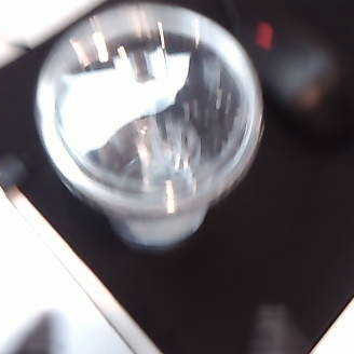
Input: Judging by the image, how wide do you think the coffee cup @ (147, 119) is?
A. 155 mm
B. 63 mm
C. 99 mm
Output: C
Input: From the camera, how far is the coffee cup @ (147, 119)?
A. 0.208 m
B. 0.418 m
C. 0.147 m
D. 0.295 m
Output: A
